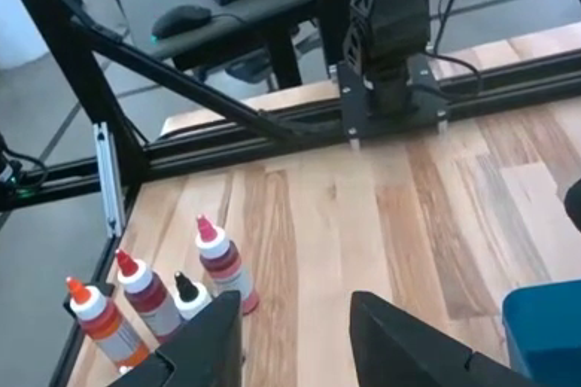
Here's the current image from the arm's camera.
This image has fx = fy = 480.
**Question:** The red squeeze bottle at (221, 258): how far in front of the fingers, along the direction the hand points (cm)?
**Answer:** 29.1 cm

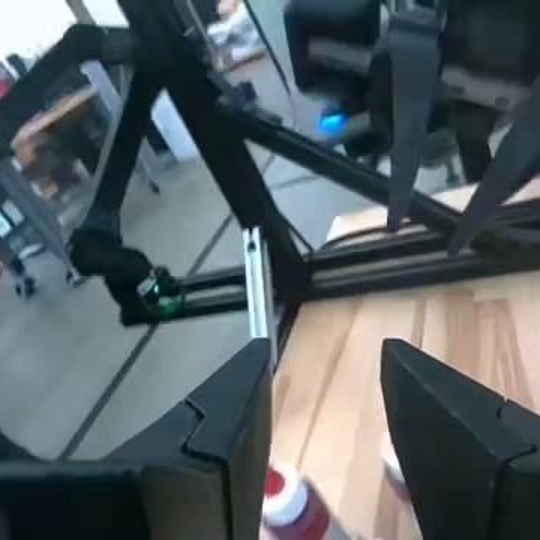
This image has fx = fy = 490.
**Question:** The red squeeze bottle at (297, 516): how far in front of the fingers, along the direction the hand points (cm)?
**Answer:** 9.8 cm

